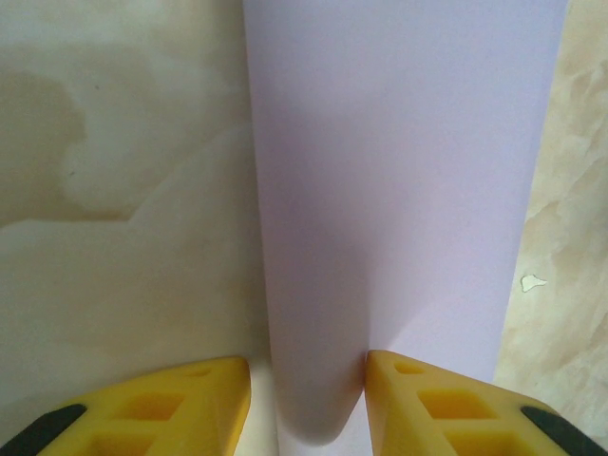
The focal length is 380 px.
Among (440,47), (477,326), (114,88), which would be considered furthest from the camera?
(477,326)

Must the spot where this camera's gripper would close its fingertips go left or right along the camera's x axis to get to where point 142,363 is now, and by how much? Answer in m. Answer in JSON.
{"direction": "left", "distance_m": 0.033}

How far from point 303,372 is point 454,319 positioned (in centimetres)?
5.5

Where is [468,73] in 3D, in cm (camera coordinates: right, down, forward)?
(4.2, -3.9, 9.1)

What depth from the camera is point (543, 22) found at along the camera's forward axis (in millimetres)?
97

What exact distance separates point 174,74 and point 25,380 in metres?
0.062

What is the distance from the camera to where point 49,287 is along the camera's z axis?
66 mm

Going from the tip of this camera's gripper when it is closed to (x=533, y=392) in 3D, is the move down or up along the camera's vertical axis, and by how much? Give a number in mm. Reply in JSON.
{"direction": "down", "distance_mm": 39}

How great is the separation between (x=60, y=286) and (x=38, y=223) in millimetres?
12

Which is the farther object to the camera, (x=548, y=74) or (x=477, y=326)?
(x=477, y=326)

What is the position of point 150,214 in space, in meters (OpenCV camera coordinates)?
(-0.027, -0.003, 0.069)

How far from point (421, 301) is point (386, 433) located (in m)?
0.044

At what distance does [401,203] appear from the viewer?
0.093m

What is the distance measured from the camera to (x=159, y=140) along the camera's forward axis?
6.6 cm

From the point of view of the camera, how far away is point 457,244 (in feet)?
0.355

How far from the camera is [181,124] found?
6.7cm

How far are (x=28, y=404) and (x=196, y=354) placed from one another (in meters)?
0.032

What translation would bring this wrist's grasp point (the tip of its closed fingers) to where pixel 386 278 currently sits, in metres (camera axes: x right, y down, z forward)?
(0.022, -0.022, 0.004)

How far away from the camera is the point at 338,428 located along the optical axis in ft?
0.349

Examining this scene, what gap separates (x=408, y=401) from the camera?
6.6 cm

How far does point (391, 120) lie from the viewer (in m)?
0.084

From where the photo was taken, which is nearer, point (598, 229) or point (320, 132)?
point (320, 132)

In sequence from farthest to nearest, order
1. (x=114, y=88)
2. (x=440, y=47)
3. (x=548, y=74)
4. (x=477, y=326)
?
(x=477, y=326) > (x=548, y=74) > (x=440, y=47) > (x=114, y=88)

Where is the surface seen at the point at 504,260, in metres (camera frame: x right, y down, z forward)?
(0.069, 0.010, 0.123)

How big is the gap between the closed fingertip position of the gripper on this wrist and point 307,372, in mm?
3

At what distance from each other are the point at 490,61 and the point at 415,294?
64mm
